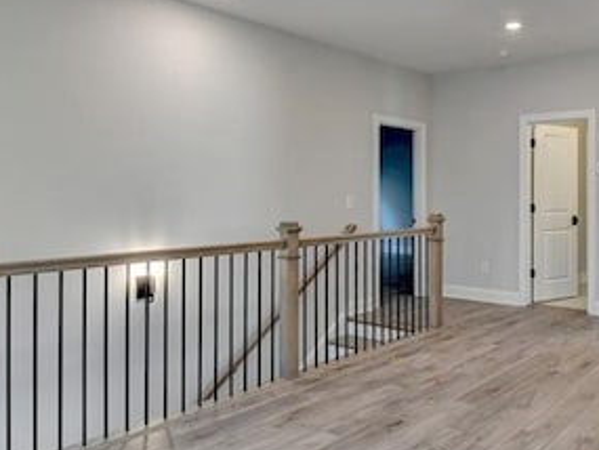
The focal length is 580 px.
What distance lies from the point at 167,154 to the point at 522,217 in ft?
12.5

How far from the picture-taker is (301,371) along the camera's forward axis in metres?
4.24

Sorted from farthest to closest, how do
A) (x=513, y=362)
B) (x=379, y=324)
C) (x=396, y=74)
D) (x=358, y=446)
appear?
1. (x=396, y=74)
2. (x=379, y=324)
3. (x=513, y=362)
4. (x=358, y=446)

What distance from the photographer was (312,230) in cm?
586

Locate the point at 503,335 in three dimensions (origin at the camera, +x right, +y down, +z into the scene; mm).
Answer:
(1825, 981, 4976)

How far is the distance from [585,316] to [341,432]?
357cm

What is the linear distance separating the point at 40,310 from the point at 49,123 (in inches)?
47.3

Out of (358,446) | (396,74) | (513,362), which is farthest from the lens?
(396,74)

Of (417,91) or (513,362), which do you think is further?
(417,91)

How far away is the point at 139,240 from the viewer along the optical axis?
4646 millimetres

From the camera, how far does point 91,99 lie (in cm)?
433

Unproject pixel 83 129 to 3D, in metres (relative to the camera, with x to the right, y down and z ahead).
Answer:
(-1.41, -0.67, 4.30)

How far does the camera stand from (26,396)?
13.6 feet

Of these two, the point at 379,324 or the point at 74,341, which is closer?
the point at 74,341

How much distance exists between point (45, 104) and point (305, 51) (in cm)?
247

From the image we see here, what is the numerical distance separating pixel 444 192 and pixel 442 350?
2763 millimetres

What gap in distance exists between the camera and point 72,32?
4.21 m

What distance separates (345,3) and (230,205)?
1.95 metres

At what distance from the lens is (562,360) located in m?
4.17

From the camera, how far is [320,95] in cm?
585

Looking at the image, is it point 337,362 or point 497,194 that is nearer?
point 337,362

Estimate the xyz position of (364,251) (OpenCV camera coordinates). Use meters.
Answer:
(0.75, 0.28, 6.36)

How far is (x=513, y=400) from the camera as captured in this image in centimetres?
345
